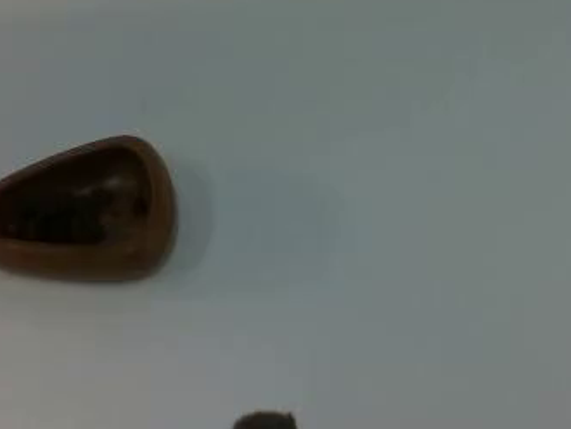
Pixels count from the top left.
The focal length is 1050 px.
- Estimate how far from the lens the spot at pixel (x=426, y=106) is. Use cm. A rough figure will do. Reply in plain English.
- The range from the camera to the spot at pixel (x=426, y=106) is 54 cm.
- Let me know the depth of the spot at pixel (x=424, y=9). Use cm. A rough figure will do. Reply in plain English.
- Along the camera's viewing axis, the spot at pixel (x=424, y=9) is 59 cm out.
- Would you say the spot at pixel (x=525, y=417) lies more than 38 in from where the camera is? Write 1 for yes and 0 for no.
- 0
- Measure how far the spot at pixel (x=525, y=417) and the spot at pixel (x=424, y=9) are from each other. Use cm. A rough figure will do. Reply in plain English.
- The direct distance between the spot at pixel (x=525, y=417) and the spot at pixel (x=424, y=9) works out to 26 cm.
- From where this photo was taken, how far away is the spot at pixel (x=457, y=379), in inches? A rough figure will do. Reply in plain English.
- The range from the camera to the spot at pixel (x=457, y=379) is 17 in.
